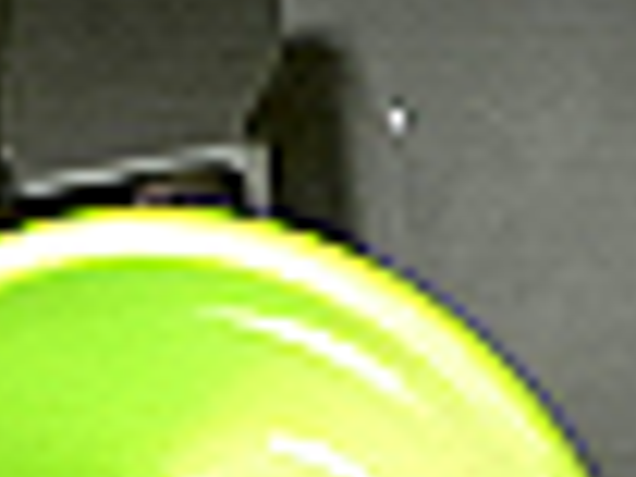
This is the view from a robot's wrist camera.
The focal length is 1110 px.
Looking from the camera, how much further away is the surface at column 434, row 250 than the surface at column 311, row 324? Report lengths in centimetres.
28.4 cm.
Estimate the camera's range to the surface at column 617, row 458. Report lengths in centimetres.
39.5 cm.
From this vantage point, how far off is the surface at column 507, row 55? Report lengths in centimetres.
43.4 cm.
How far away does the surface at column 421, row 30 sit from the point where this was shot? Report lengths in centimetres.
45.2 cm.
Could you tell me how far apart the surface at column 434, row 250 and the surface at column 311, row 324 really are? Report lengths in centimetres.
28.8 cm.
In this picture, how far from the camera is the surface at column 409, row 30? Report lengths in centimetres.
45.4 cm.
